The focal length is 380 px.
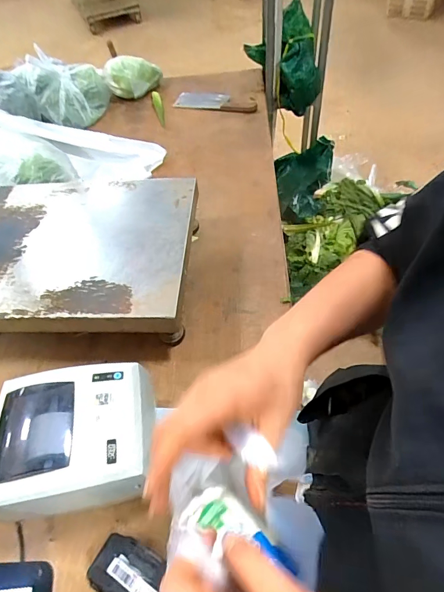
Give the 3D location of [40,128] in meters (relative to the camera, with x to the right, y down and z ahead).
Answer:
(-0.521, -0.479, 1.101)

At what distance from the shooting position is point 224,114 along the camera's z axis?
1.231 meters

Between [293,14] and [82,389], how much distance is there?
1.303 meters

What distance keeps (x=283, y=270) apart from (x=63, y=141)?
0.745 m

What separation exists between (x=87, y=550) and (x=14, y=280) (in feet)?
1.609

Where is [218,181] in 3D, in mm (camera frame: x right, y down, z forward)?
(-10, -311, 1043)

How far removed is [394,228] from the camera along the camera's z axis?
400mm

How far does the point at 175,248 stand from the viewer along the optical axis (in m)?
0.743

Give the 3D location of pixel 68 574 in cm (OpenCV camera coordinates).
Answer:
(-22.8, 41.4, 56.6)

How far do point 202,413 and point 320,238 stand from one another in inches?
47.80

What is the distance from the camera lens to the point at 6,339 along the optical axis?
31.41 inches

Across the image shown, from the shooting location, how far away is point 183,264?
0.738 m

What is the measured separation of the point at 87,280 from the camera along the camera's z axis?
725 mm

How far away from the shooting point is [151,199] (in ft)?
2.838

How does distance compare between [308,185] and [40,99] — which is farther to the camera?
[308,185]

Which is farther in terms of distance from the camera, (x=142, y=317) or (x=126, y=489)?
(x=142, y=317)

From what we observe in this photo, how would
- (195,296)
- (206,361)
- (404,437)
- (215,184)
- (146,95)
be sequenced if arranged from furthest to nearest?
(146,95)
(215,184)
(195,296)
(206,361)
(404,437)

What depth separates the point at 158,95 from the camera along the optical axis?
1.324m

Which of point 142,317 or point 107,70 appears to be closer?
point 142,317

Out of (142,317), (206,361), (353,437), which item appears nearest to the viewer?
(353,437)

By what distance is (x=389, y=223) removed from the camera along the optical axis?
40.4 cm

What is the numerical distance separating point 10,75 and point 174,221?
2.561 ft

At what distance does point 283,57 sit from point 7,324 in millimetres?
1113
